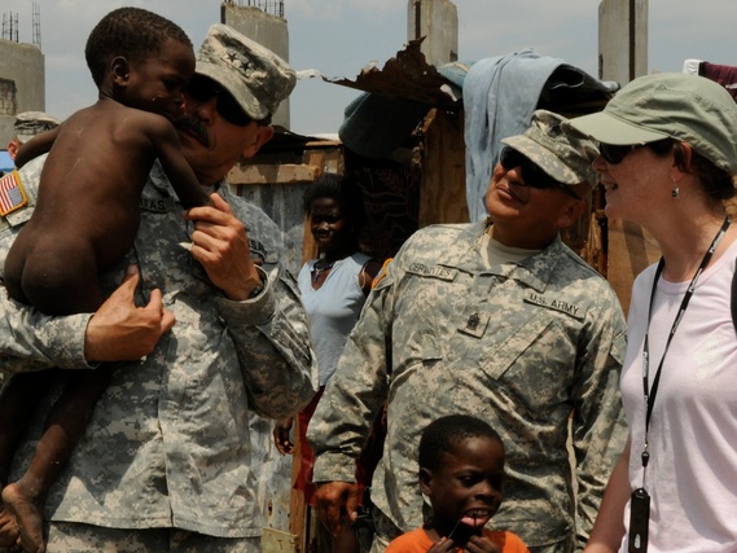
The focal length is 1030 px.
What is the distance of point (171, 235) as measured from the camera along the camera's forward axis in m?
2.24

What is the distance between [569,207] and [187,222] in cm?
130

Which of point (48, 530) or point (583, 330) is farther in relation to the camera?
point (583, 330)

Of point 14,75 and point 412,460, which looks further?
point 14,75

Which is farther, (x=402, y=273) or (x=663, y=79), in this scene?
(x=402, y=273)

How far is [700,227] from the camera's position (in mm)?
1998

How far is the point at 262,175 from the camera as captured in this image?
245 inches

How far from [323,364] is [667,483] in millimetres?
3167

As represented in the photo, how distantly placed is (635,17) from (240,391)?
663 inches

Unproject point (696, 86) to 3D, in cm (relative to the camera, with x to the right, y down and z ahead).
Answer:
(64, -37, 200)

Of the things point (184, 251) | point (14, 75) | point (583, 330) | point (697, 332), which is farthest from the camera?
point (14, 75)

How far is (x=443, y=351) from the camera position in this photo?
9.74 ft

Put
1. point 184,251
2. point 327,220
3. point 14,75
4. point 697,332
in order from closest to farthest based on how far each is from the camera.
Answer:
point 697,332 < point 184,251 < point 327,220 < point 14,75

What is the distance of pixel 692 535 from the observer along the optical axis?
189 centimetres

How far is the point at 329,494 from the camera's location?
3.04 metres

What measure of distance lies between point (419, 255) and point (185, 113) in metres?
1.06

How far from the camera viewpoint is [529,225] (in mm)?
3024

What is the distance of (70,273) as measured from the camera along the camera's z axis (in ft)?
6.63

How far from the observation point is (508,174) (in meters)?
3.01

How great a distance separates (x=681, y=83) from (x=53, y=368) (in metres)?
1.39

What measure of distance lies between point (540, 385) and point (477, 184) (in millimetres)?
1882

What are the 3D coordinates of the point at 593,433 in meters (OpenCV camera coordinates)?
(0.65, 0.45, 2.92)

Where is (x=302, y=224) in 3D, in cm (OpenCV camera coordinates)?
(-38, -30, 607)
